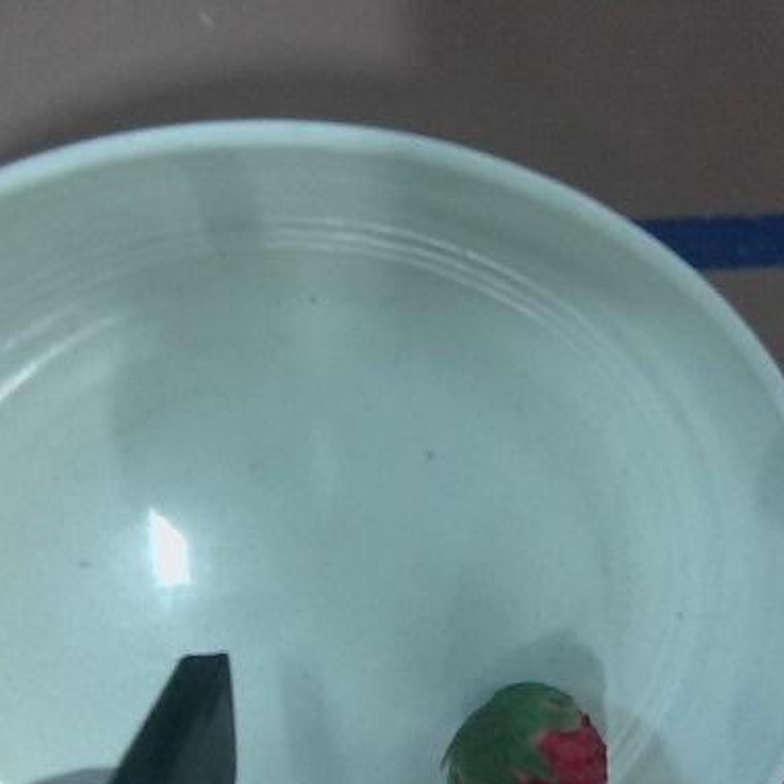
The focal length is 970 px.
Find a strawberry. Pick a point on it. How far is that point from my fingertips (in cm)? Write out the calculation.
Where the fingertips would meet: pixel (514, 678), depth ≈ 15.9 cm
Strawberry: pixel (526, 758), depth ≈ 18.8 cm
Forward = object depth − fingertip depth = 18.8 − 15.9 = 2.9 cm
Right of the fingertips ≈ 0.4 cm
Down from the fingertips ≈ 2.3 cm
Distance = √(forward² + right² + down²) = √(2.9² + 0.4² + 2.3²) = 3.7 cm
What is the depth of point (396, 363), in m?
0.162
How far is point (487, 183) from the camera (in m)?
0.131
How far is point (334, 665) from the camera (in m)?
0.188
